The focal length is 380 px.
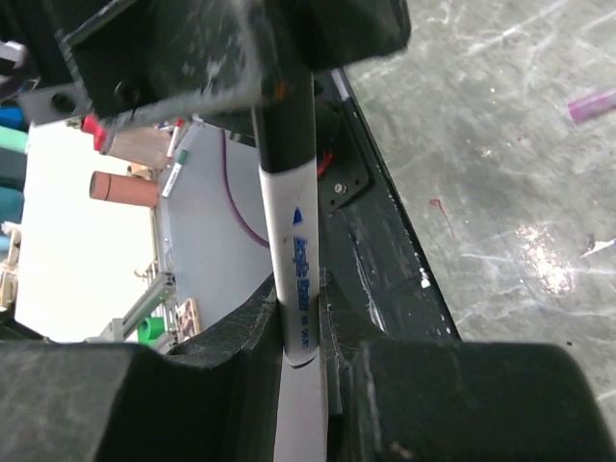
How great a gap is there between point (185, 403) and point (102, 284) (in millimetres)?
2363

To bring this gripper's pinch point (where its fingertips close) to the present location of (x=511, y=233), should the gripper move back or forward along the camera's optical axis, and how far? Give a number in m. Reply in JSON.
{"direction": "forward", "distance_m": 0.138}

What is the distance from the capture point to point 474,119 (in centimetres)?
32.0

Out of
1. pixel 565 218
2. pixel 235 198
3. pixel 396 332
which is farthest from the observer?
pixel 235 198

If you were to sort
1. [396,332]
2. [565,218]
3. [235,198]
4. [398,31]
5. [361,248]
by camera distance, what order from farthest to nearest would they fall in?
[235,198] > [361,248] > [396,332] > [565,218] > [398,31]

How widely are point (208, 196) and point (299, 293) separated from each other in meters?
0.596

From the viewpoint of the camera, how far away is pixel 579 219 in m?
0.255

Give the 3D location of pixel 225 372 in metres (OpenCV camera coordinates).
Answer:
(-0.012, 0.019, 0.050)

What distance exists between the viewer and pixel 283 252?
0.103m

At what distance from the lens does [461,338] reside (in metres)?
0.308

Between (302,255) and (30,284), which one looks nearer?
(302,255)

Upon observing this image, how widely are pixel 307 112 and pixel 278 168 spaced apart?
1.4cm

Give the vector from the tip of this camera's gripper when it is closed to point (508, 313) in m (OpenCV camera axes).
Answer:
(0.151, 0.045, 0.134)

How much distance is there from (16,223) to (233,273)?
214.6cm

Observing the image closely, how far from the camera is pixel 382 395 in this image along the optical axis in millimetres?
32

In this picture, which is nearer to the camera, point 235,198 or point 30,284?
point 235,198

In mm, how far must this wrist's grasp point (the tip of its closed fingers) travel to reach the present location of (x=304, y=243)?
49

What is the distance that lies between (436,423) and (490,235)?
29.9cm

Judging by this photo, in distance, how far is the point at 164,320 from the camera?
0.763 metres

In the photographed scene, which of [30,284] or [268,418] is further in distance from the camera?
[30,284]

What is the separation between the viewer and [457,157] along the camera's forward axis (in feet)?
1.076

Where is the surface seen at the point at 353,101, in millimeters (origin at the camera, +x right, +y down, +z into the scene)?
(44, -147, 434)

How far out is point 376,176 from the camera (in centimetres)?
39.2

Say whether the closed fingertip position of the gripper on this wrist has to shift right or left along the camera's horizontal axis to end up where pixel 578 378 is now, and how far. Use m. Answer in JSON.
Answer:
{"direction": "right", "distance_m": 0.029}

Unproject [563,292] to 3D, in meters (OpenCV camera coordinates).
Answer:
(0.171, 0.043, 0.257)

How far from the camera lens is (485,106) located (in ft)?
1.031

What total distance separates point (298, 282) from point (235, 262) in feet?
1.585
